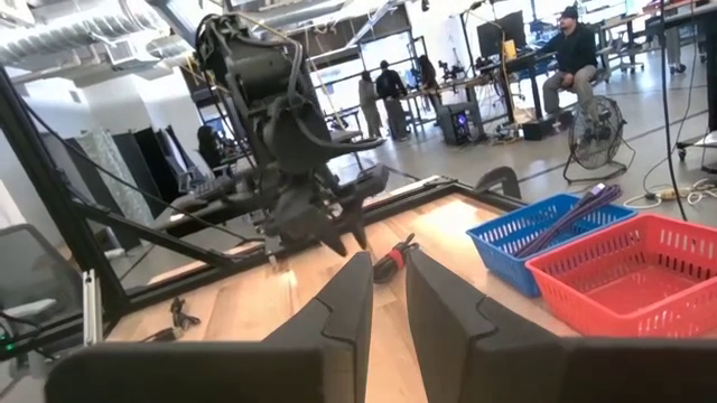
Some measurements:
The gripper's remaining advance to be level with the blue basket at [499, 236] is 13.1 in.
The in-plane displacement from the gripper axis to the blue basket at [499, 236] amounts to 6.9 in to the right and 5.9 in down.
